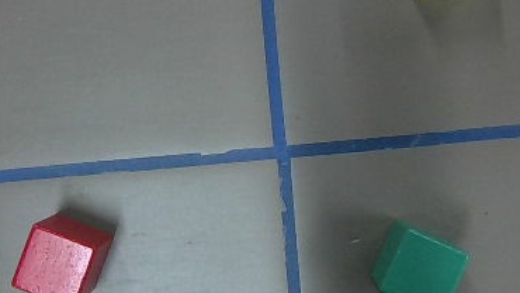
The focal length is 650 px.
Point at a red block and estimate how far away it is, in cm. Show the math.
Position in the image: (63, 255)
Edge pixels: (26, 246), (99, 274)
Apparent span = sqrt((99 - 26)^2 + (274 - 246)^2) = 78 px
Physical span ≈ 5.8 cm
Depth = focal length * physical span / apparent span = 650 * 5.8 / 78 = 48.3 cm
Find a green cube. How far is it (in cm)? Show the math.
Position in the image: (418, 269)
Edge pixels: (381, 252), (457, 286)
Apparent span = sqrt((457 - 381)^2 + (286 - 252)^2) = 83 px
Physical span ≈ 5.8 cm
Depth = focal length * physical span / apparent span = 650 * 5.8 / 83 = 45.4 cm
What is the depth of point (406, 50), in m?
0.500
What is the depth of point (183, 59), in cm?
50.4
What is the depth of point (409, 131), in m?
0.504
